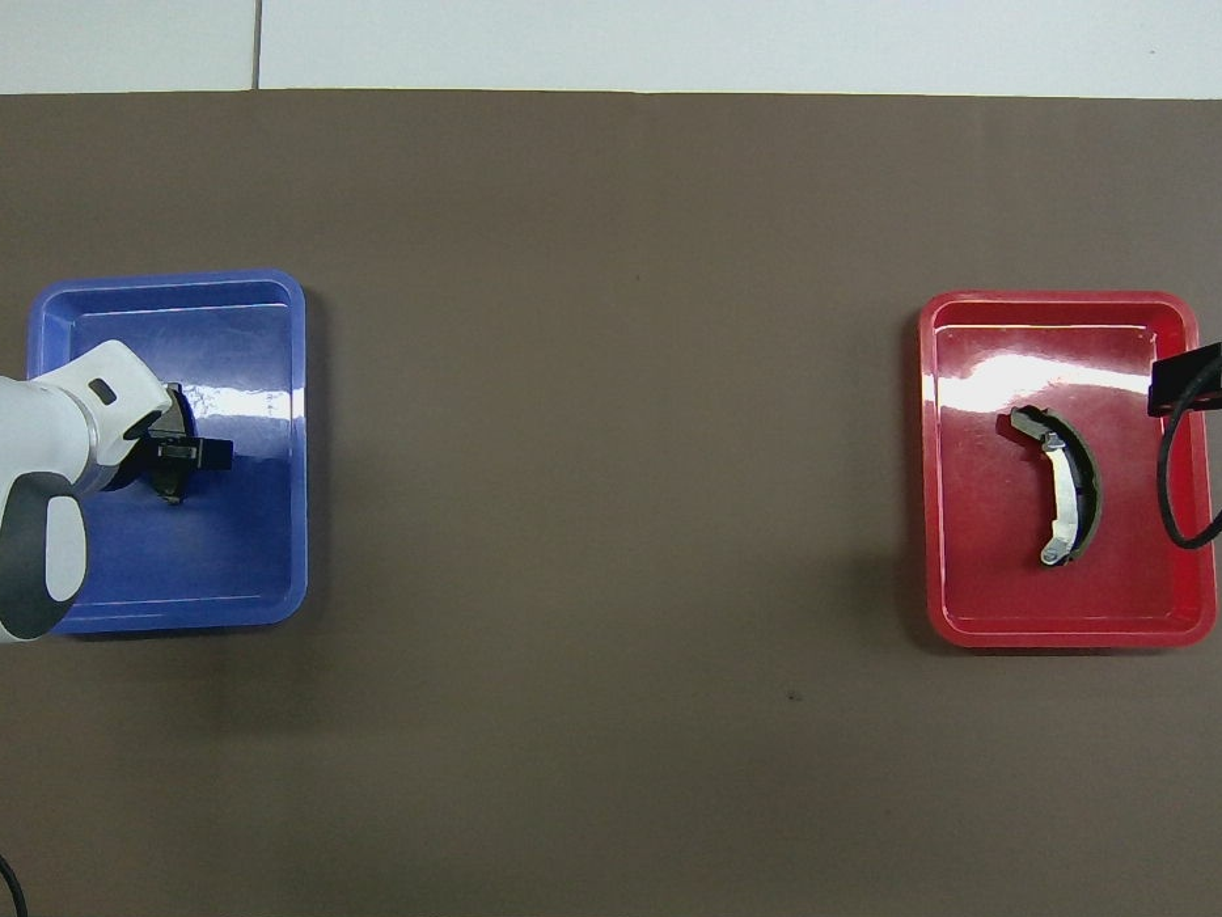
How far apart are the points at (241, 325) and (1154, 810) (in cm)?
97.0
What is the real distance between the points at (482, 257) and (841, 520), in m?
0.43
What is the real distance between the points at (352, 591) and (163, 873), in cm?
29.9
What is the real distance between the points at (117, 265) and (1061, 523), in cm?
94.0
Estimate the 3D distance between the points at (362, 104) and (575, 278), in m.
0.28
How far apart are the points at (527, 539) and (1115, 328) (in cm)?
60.4
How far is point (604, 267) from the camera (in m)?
0.88
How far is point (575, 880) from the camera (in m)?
0.81
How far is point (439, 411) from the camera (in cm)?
87.2
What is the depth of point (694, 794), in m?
0.82
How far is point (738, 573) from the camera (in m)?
0.85
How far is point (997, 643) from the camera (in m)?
0.81
